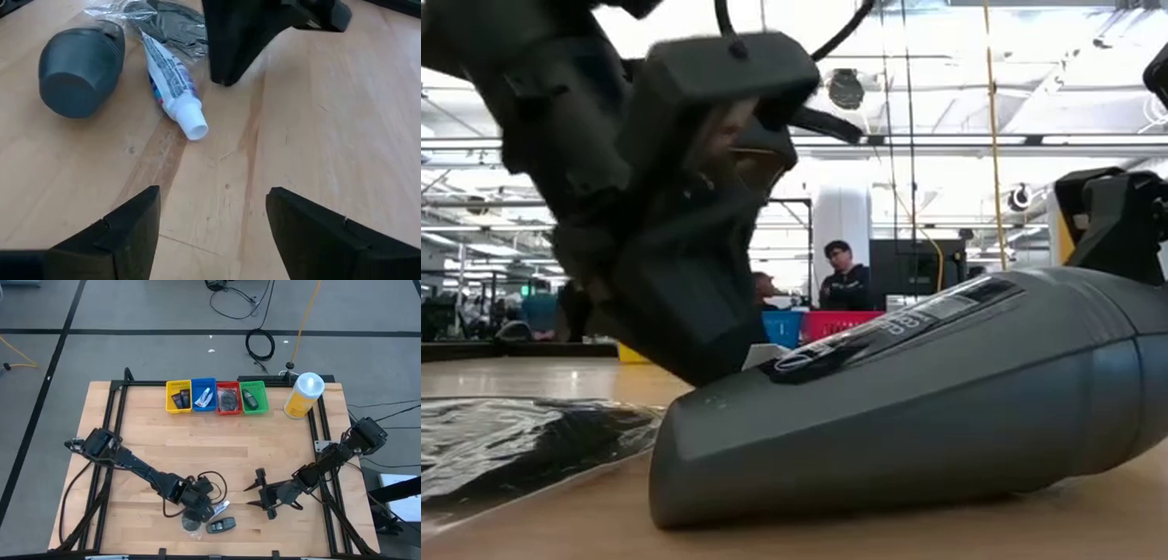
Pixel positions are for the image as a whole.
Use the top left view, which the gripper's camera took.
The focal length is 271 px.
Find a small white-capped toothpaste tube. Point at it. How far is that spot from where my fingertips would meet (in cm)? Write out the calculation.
Where the fingertips would meet: pixel (213, 197), depth ~ 10.9 cm
Small white-capped toothpaste tube: pixel (172, 82), depth ~ 18.3 cm
Ahead = object depth - fingertip depth = 18.3 - 10.9 = 7.4 cm
Right of the fingertips ~ -2.0 cm
Down from the fingertips ~ -6.5 cm
Straight-line distance = sqrt(ahead**2 + right**2 + down**2) = sqrt(7.4**2 + (-2.0)**2 + (-6.5)**2) = 10.1 cm
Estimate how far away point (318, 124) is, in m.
0.221
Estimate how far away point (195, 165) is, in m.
0.168
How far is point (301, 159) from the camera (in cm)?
19.1
